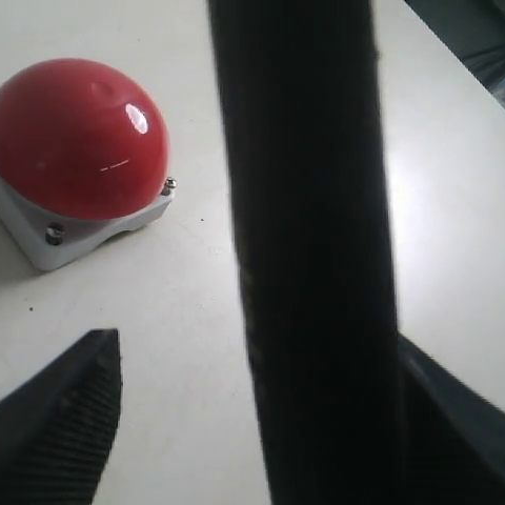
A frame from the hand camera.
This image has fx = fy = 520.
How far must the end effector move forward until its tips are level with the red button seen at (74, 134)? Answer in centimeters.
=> 13.1
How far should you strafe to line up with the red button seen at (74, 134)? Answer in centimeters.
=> left: 7.7
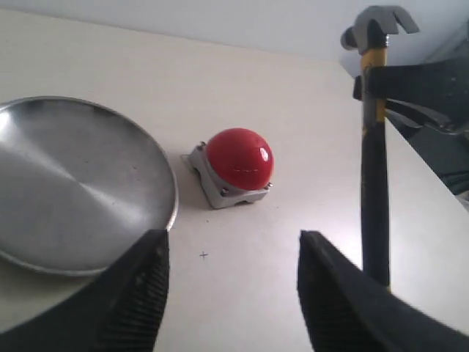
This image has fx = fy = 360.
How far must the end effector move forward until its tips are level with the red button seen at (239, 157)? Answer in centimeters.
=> 28.8
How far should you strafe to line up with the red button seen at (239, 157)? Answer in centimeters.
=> right: 0.6
